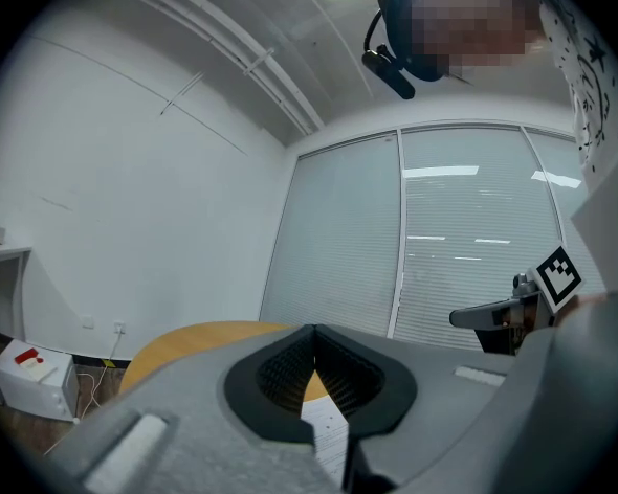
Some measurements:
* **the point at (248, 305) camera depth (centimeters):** 146
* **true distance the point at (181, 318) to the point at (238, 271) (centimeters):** 68
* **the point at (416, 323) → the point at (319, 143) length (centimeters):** 194
